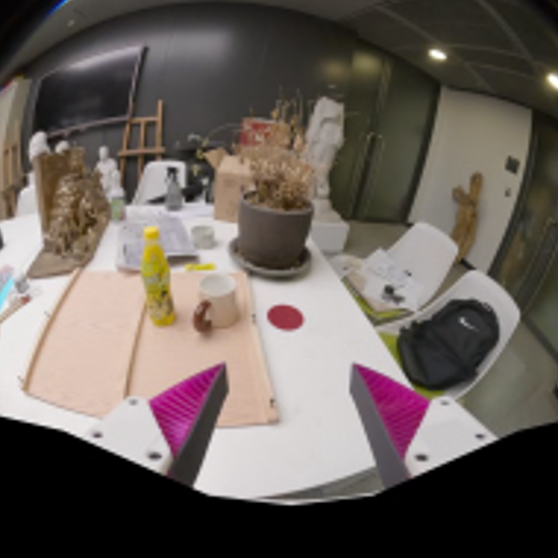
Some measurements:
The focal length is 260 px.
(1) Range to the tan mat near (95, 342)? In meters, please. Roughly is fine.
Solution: It's 0.45m away.
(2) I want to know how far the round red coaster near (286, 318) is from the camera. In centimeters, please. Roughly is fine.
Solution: Looks like 63cm.
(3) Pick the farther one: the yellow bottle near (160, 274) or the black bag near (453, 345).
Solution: The black bag is more distant.
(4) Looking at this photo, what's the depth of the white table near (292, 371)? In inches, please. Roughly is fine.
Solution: Looks like 20in.
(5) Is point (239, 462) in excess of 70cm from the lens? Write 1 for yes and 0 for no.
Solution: 0
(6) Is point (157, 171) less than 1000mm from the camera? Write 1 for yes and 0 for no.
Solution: 0
